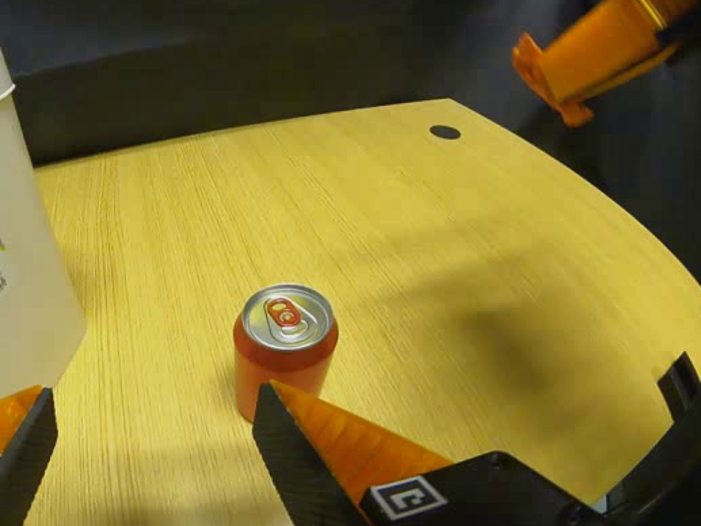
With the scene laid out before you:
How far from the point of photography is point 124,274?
0.382 metres

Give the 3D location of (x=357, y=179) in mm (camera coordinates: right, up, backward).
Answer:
(12, 119, -555)

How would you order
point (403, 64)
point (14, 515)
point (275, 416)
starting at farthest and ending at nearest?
point (403, 64) → point (275, 416) → point (14, 515)

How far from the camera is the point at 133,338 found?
0.329m

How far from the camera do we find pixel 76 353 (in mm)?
302

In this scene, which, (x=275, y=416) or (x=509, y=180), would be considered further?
(x=509, y=180)

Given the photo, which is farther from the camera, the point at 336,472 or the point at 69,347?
the point at 69,347

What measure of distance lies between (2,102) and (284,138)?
0.480 meters

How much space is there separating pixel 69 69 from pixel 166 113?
157 millimetres

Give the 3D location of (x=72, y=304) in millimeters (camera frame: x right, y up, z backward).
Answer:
(-215, -43, -290)

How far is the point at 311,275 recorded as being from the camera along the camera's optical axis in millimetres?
417

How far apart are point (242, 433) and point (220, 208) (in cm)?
30.1

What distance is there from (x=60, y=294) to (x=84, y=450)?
5.45 inches

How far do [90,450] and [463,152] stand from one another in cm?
63.0

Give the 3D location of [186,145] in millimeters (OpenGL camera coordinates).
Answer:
(-236, 199, -587)

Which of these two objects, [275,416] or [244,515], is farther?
[244,515]

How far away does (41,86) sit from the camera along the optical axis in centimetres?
40.6

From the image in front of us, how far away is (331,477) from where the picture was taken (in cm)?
9.9

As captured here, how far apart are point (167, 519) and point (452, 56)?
837 millimetres

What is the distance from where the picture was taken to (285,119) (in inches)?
26.31

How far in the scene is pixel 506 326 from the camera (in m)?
0.395

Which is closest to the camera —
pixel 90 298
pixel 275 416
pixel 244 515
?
pixel 275 416

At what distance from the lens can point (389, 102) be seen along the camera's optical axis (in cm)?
74.4
